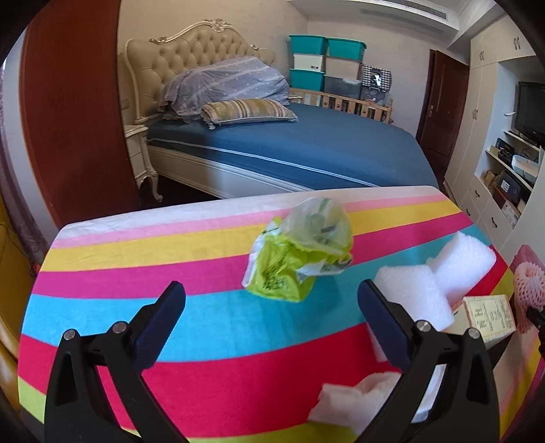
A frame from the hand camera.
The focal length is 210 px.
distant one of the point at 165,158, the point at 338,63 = the point at 338,63
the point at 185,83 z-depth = 1113 mm
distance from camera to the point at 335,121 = 1410 mm
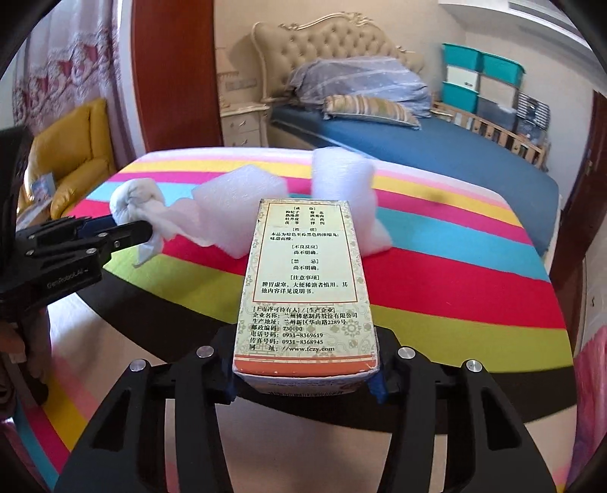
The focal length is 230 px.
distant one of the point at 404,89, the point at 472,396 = the point at 404,89
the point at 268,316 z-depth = 82 mm
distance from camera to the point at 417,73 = 1971 mm
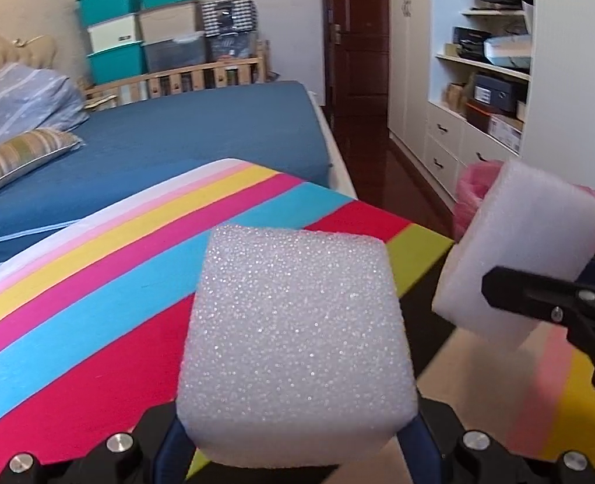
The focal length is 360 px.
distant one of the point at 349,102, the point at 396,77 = the point at 349,102
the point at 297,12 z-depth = 3332 mm
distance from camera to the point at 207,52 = 2829 mm
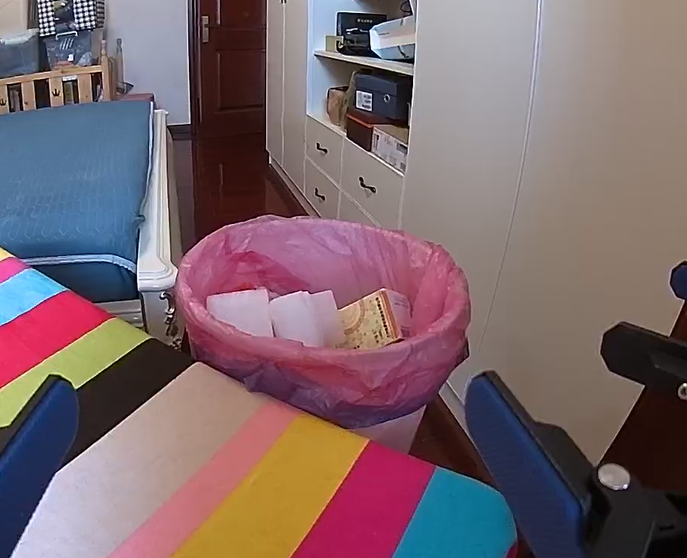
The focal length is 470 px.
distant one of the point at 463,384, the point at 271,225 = the point at 463,384
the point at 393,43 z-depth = 1468 mm
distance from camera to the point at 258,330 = 356 mm
